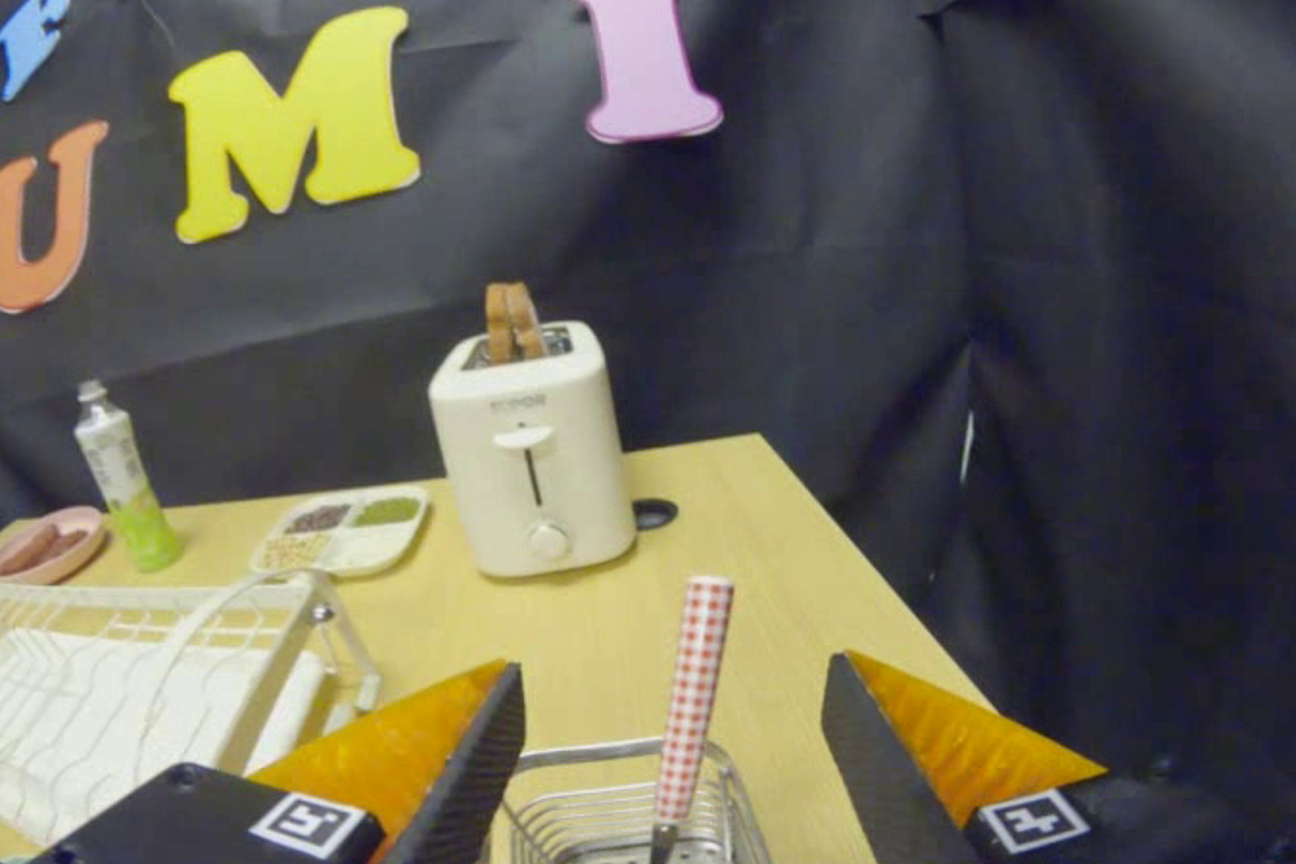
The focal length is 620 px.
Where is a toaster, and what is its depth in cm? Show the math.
Position in the image: (519, 411)
Endpoints: (445, 466), (617, 435)
Apparent span = sqrt((617 - 445)^2 + (466 - 435)^2) = 175 px
Actual span: about 11.7 cm
Distance from the camera = focal length * actual span / apparent span = 620 * 11.7 / 175 = 41.5 cm
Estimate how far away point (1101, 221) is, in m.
0.476
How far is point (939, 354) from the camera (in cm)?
78.2
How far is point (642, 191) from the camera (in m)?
0.662
